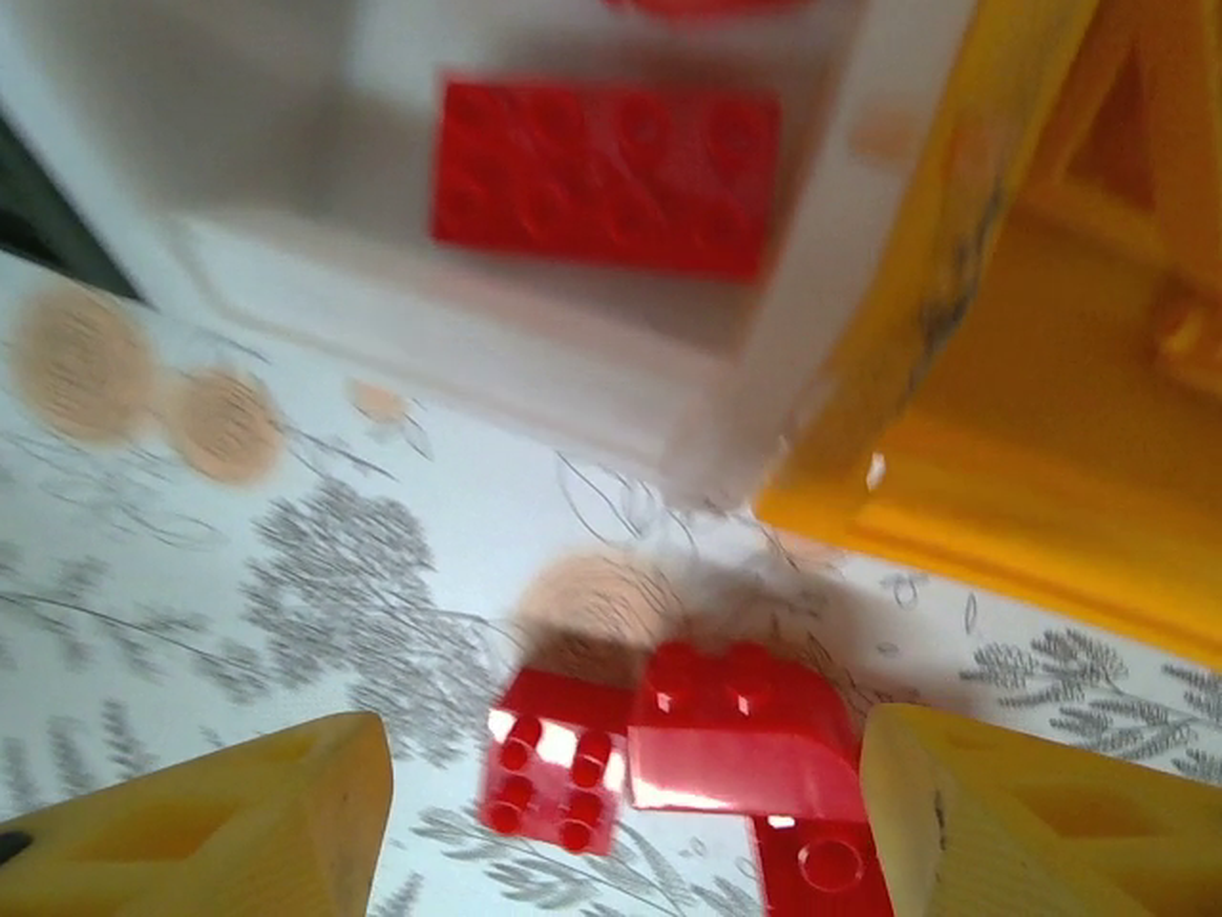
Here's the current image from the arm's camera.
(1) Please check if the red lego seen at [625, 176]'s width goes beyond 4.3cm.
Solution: Nope.
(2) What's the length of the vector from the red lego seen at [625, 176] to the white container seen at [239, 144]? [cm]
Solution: 7.1cm
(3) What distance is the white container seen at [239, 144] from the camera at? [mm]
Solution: 136mm.
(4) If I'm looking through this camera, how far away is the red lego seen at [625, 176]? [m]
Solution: That's 0.135m.
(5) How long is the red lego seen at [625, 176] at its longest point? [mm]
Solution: I'd put the red lego seen at [625, 176] at 62mm.
